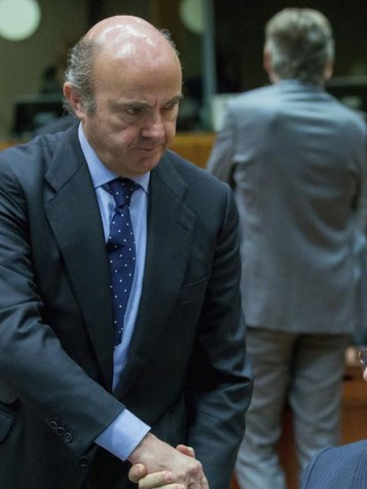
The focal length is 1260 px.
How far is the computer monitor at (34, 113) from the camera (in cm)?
798.4
